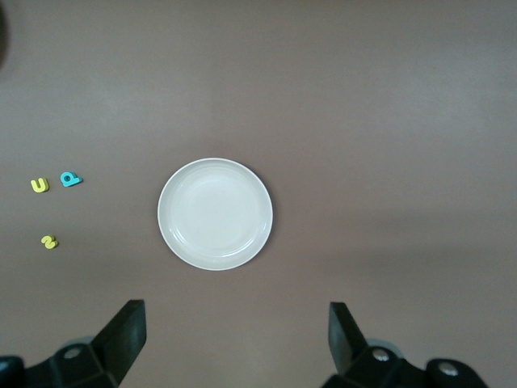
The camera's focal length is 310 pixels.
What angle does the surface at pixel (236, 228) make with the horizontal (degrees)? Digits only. 2
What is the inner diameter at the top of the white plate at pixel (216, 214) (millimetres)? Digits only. 185
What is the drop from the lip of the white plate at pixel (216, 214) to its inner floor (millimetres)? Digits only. 17
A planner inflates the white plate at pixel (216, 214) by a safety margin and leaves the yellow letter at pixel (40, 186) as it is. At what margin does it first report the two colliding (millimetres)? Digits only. 208
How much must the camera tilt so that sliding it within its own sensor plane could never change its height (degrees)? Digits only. 9
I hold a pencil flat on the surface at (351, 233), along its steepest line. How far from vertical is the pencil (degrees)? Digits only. 90
